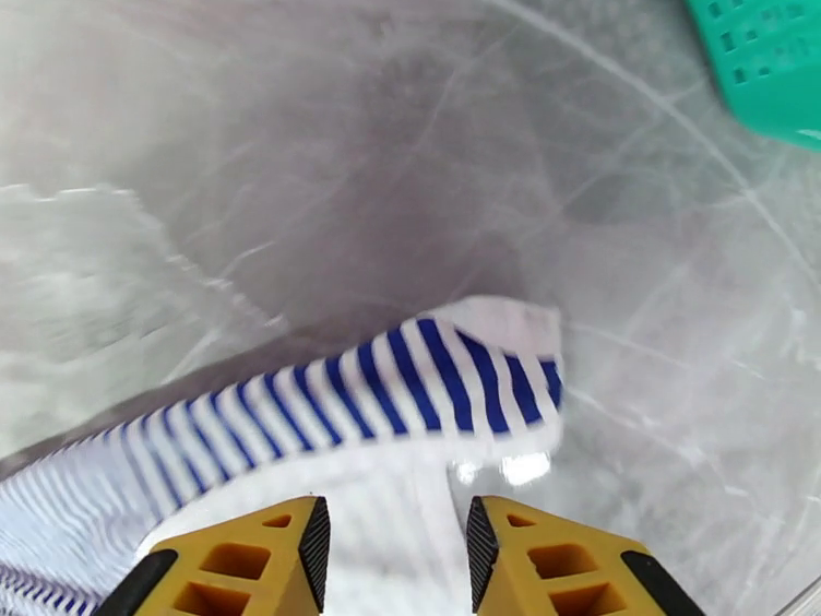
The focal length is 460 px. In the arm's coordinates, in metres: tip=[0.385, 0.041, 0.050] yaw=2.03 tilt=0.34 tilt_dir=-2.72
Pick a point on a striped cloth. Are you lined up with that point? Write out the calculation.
Striped cloth: at (476, 402)
Where the gripper would land: (403, 440)
Offset right in the image ≈ 0.021 m
Offset up in the image ≈ 0.011 m
Image right, in the arm's axes = (cos(yaw), sin(yaw)) = (cos(2.03), sin(2.03)) = (-0.443, 0.896)
Image up, in the arm's axes = (-sin(yaw), cos(yaw)) = (-0.896, -0.443)
Move = offset right · image right + offset up · image up = 0.021 · (-0.443, 0.896) + 0.011 · (-0.896, -0.443) = (-0.019, 0.014) m
New position = tip + move = (0.385, 0.041) + (-0.019, 0.014) = (0.366, 0.055) m
Length of the move = √((-0.019)² + 0.014²) = 0.024 m
Lined up (within 0.02 m)? 0.024 ≥ 0.02, so no
